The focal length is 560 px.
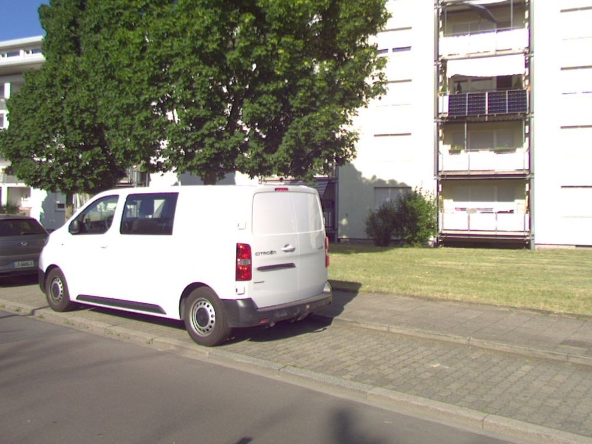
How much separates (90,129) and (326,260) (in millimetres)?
17485

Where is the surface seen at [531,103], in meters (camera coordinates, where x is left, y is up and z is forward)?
(-10.80, 5.35, 26.11)

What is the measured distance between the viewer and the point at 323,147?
14811mm

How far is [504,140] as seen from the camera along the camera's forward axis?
28402 mm

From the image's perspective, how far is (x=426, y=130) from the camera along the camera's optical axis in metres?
29.1

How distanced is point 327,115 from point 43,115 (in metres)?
13.2

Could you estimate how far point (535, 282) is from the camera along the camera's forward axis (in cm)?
1133

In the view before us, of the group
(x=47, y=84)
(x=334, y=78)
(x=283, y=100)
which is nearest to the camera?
(x=283, y=100)

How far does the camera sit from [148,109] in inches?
556

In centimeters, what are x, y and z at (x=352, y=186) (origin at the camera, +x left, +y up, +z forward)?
(-306, 188, 3041)

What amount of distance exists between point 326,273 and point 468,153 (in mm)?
23525

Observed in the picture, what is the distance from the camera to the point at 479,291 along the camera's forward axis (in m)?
9.58

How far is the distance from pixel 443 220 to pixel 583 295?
1810cm

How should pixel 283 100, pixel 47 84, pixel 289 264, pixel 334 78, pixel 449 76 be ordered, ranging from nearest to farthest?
pixel 289 264 → pixel 283 100 → pixel 334 78 → pixel 47 84 → pixel 449 76

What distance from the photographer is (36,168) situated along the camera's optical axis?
22.0m

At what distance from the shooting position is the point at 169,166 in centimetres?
1469

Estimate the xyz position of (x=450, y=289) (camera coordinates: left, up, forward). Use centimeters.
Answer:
(-255, -108, 950)

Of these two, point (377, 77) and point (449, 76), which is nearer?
point (377, 77)

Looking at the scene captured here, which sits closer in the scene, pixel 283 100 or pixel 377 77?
pixel 283 100

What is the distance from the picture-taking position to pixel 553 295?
906 cm

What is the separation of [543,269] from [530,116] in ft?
47.5

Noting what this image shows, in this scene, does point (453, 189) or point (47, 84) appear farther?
point (453, 189)

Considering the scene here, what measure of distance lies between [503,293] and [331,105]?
20.3 ft
